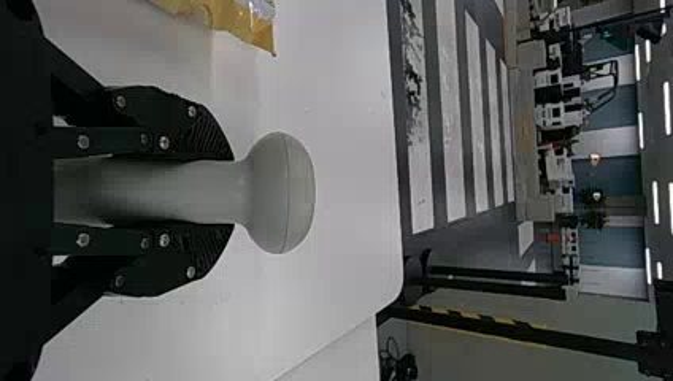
the spot at pixel [59, 338] z-depth (centimeters) = 20
camera-to-spot at pixel [561, 73] distance (centimeters) = 774
depth of the spot at pixel [465, 88] (centimeters) = 364
camera-to-spot at pixel [640, 196] distance (centimeters) = 1115
nearer item, the spot at pixel [496, 203] vs the spot at pixel [467, 67] = spot at pixel [467, 67]
